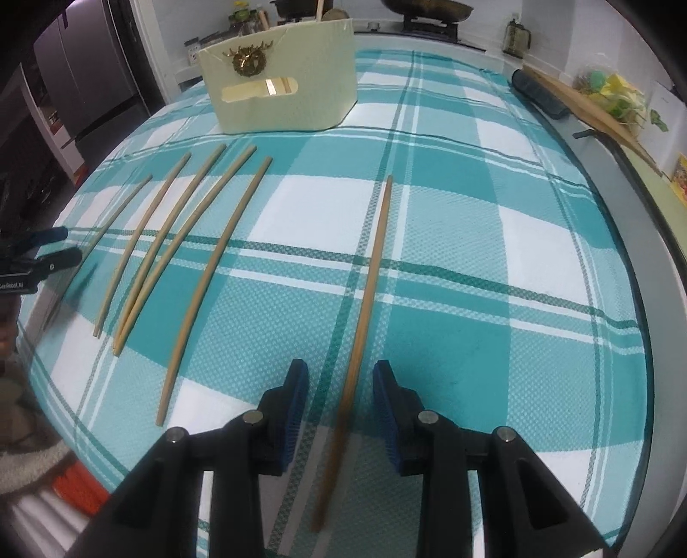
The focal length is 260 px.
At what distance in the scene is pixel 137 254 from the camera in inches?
6.99

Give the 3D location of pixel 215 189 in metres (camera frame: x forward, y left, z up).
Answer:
(0.200, 0.109, 0.094)

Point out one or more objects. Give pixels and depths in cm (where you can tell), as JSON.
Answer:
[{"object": "box", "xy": [279, 77], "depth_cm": 18.4}, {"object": "dark roll", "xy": [541, 96]}, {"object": "long wooden utensil", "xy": [369, 289], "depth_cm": 14.7}]

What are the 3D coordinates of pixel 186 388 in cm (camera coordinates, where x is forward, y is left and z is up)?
(12.5, 8.7, -5.2)

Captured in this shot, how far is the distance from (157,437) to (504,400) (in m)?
0.194

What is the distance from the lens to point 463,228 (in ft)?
0.535

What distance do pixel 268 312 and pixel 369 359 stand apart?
6.2cm

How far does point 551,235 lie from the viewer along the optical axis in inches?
6.16

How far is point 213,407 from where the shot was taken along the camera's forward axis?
12.0cm

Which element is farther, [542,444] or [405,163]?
[405,163]

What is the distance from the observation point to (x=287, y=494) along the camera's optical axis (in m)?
0.098

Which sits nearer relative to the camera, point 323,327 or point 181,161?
point 323,327

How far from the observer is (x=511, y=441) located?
2.39 inches

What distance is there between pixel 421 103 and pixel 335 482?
1.305 ft

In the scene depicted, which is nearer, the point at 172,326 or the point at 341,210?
the point at 172,326

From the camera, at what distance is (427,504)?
4.6 cm

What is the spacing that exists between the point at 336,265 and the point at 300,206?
2.36 inches

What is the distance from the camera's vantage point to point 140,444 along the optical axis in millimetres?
106
